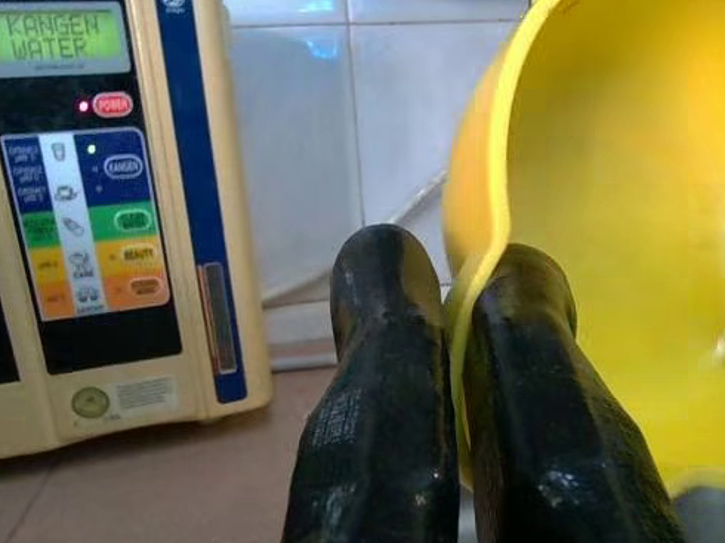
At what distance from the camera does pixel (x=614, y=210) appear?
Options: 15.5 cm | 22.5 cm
15.5 cm
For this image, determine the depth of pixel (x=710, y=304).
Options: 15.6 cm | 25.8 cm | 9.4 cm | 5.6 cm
15.6 cm
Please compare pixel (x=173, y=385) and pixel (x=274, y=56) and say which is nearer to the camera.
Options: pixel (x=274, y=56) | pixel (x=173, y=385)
pixel (x=173, y=385)
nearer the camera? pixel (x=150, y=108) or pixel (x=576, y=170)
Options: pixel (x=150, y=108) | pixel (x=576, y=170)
pixel (x=576, y=170)
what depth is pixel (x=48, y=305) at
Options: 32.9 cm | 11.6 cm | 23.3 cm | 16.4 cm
32.9 cm
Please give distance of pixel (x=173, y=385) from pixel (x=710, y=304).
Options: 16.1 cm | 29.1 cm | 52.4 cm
29.1 cm
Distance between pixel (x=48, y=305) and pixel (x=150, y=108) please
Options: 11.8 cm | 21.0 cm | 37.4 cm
11.8 cm
